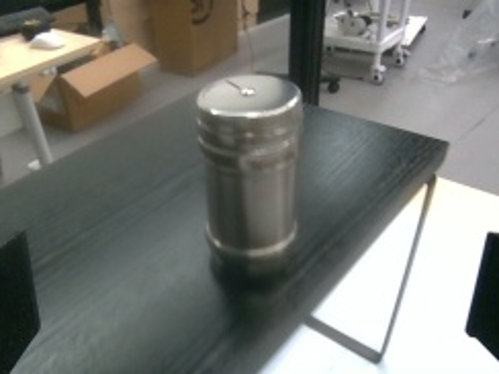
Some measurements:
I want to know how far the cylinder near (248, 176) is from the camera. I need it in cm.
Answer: 17.0 cm
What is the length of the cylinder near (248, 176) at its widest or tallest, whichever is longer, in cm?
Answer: 8.3 cm
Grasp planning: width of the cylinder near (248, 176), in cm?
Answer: 3.6 cm
